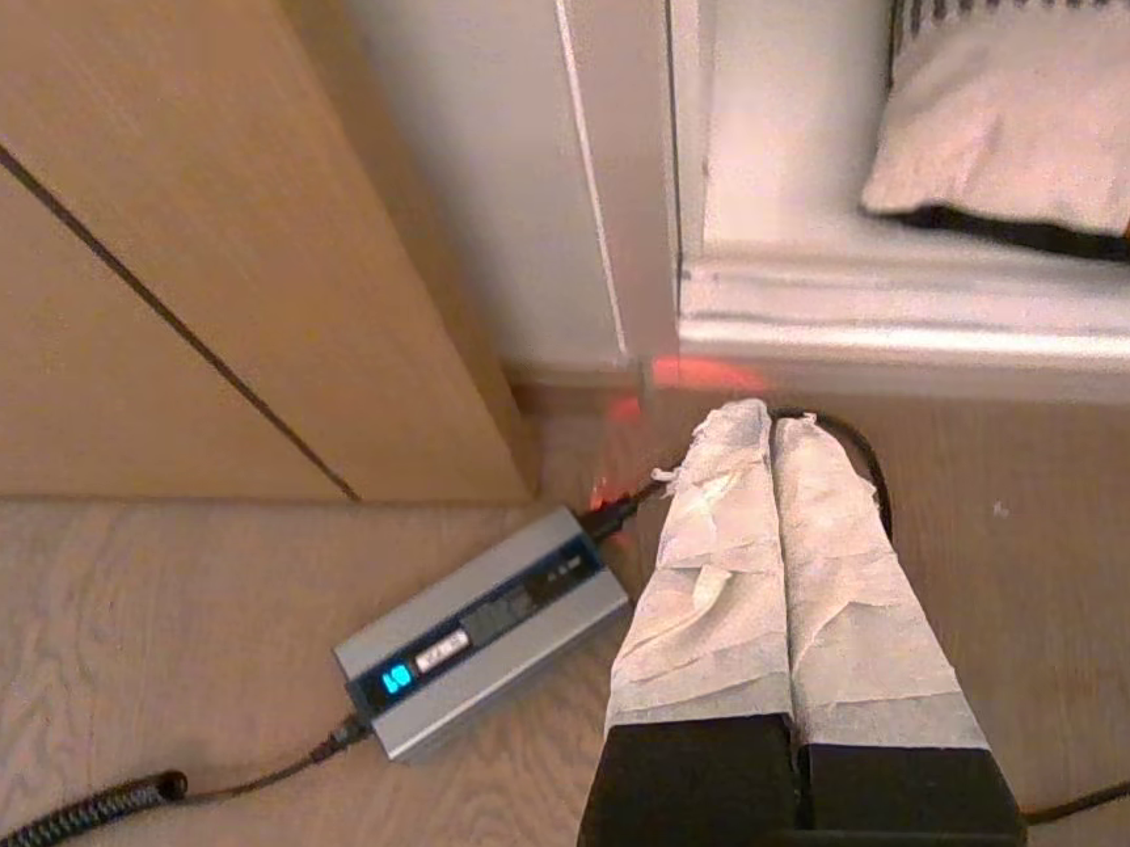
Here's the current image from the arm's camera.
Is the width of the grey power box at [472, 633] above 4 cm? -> yes
